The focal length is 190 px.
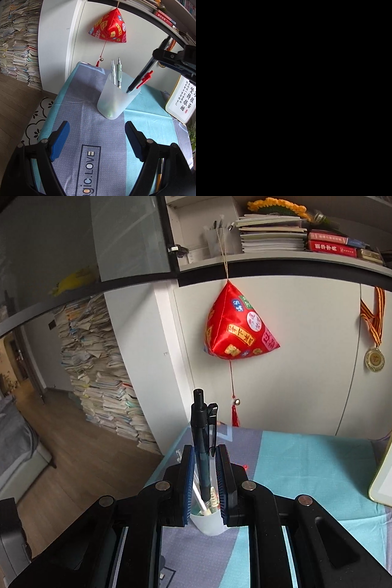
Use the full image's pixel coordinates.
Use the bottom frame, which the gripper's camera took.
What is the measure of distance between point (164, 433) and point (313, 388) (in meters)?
0.632

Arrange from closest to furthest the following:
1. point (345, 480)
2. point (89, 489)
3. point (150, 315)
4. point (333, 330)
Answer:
1. point (345, 480)
2. point (333, 330)
3. point (150, 315)
4. point (89, 489)

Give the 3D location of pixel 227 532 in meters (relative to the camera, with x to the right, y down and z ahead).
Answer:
(0.042, 0.200, 0.207)

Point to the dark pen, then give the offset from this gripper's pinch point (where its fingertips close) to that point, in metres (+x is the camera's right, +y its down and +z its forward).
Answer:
[201, 437], offset (-0.003, -0.013, -0.007)

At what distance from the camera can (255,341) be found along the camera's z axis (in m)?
0.396

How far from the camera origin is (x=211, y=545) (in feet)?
0.632

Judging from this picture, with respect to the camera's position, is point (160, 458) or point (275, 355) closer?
point (275, 355)

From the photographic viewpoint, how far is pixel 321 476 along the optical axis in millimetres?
240

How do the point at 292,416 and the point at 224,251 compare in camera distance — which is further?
the point at 292,416

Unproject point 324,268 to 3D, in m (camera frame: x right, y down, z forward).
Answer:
(0.310, -0.313, 0.301)

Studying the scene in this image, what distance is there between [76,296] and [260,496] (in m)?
0.386

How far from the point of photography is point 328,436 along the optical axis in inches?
12.11

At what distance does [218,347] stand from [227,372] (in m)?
0.232

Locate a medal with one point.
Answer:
[374,359]

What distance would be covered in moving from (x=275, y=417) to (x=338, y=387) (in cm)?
23.7

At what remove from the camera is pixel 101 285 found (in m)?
0.296

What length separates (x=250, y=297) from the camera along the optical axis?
16.61 inches

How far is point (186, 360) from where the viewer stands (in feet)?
2.052

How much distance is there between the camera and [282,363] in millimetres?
480
